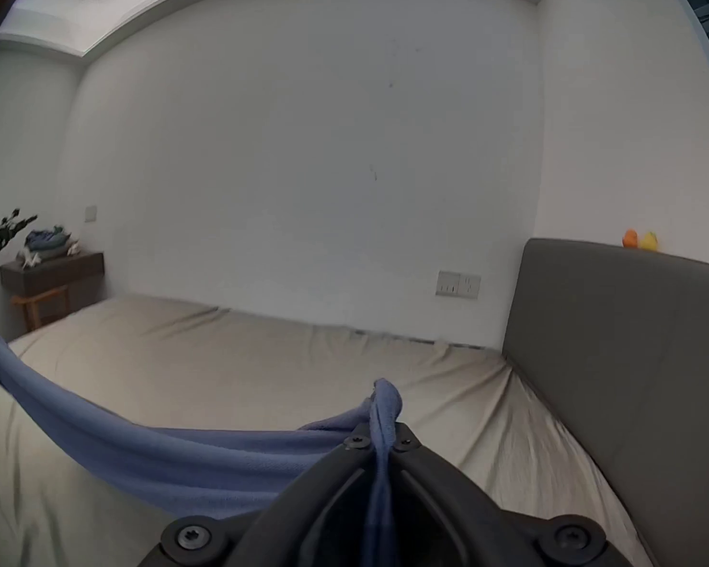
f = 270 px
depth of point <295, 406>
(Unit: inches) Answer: Around 23.3 in.
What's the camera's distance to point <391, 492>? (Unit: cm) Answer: Roughly 7.7 cm from the viewpoint.
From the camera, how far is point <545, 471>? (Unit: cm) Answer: The depth is 37.4 cm.
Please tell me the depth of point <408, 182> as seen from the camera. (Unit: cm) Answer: Roughly 98.2 cm.
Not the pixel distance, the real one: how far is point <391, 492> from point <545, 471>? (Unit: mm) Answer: Somewhere around 576 mm.
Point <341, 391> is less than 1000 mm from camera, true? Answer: Yes
